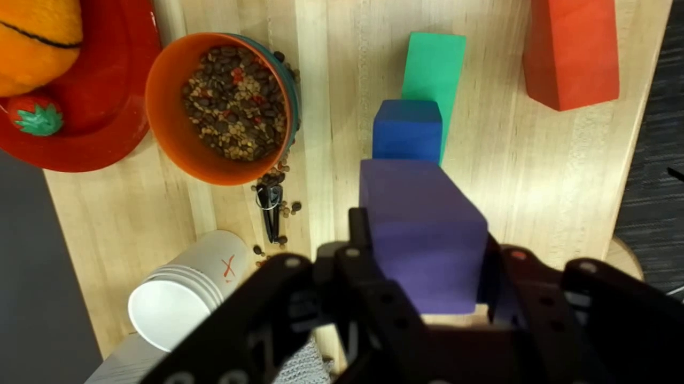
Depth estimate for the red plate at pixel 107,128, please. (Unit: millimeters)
Approximately 396 millimeters

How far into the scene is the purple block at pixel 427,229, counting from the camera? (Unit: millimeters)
Approximately 128 millimeters

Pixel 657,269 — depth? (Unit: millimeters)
Approximately 1427 millimeters

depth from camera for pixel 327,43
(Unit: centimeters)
Approximately 34.0 centimeters

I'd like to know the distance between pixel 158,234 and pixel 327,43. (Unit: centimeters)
Approximately 29.0 centimeters

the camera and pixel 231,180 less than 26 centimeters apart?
No

